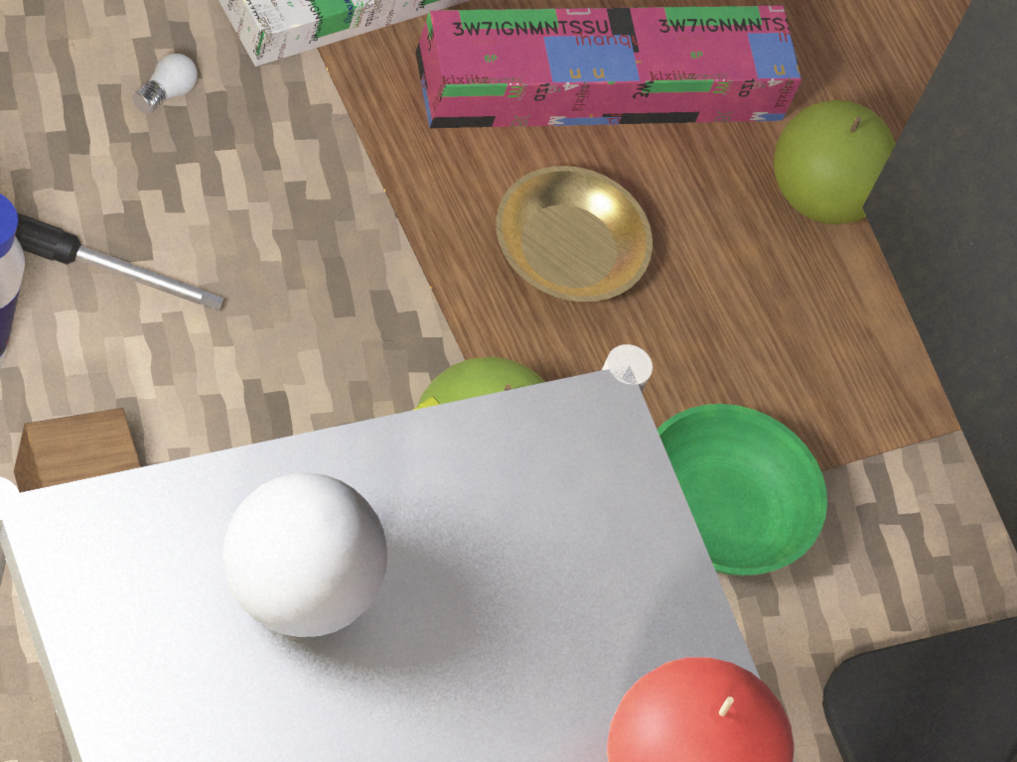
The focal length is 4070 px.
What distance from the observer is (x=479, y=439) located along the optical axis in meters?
1.51

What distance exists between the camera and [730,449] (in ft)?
6.25

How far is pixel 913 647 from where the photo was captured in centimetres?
187.0

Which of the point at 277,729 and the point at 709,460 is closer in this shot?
the point at 277,729

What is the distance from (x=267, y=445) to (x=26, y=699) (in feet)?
1.09

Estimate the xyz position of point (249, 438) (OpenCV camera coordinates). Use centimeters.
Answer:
(-11.9, 2.6, 186.3)

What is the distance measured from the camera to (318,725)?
56.41 inches

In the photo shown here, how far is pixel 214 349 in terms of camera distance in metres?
1.88

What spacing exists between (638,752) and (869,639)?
0.49 meters

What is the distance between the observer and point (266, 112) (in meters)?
1.96

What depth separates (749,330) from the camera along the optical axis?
6.402ft

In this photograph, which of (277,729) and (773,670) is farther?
(773,670)

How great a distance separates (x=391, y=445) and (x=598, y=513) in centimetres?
8.0

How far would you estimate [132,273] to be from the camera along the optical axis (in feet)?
6.17

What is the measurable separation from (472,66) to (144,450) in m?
0.26

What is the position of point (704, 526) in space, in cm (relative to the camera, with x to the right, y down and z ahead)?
(9.1, 6.7, 188.5)

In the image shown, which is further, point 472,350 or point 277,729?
point 472,350
